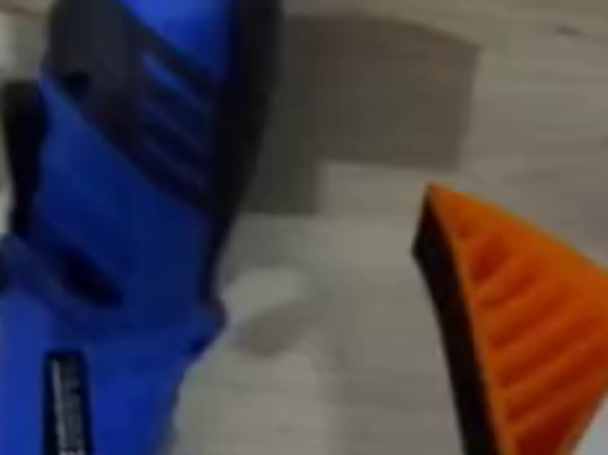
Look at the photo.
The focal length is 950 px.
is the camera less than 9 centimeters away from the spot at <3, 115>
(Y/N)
N
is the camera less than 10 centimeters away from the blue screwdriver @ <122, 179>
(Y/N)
N
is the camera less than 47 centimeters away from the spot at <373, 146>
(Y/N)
Y
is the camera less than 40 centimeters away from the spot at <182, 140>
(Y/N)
Y
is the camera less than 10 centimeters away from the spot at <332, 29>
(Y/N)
N
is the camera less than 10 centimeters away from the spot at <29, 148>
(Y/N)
N
